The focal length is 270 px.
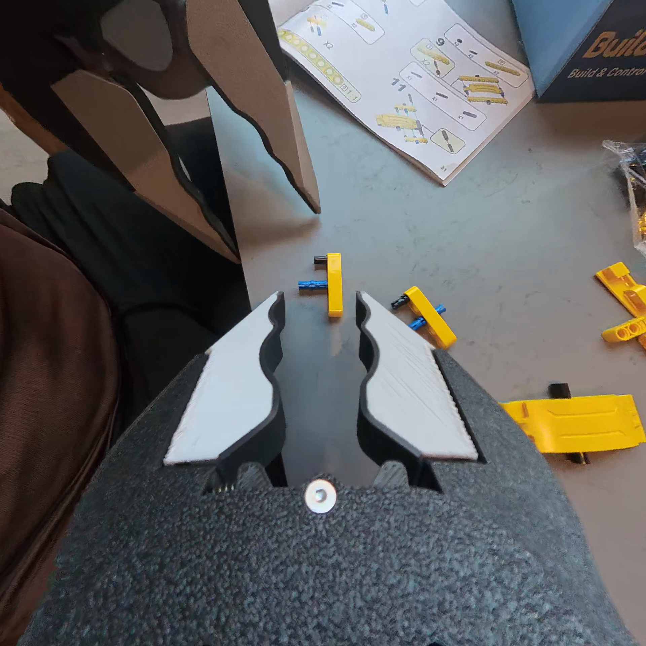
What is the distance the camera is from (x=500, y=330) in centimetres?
16.0

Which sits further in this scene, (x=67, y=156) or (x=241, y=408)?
(x=67, y=156)

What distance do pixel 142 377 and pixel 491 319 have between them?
27.4 cm

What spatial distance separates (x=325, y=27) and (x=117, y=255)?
0.264 m

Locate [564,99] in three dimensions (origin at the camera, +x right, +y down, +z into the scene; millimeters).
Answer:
(175, -162, 197)

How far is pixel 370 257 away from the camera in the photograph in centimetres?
17.0

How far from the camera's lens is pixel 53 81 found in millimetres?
103

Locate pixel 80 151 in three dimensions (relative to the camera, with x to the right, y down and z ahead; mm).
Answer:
(-104, -74, 116)

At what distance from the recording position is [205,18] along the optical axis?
102mm

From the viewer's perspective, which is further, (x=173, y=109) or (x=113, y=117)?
(x=173, y=109)

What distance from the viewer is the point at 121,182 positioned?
0.126 metres

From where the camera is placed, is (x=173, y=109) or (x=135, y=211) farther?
(x=173, y=109)

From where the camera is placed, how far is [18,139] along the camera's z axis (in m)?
0.994

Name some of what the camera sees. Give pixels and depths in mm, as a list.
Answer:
- blue box (576, 45): 166 mm
- black pin (319, 259): 164 mm
- short yellow beam (334, 284): 157 mm
- open instruction booklet (402, 87): 198 mm
- grey table (454, 227): 176 mm
- large yellow panel (573, 426): 133 mm

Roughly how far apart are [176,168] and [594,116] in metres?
0.286

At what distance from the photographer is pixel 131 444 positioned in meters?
0.064

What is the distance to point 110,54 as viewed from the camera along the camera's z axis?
0.387ft

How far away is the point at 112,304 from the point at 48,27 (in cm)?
21.3
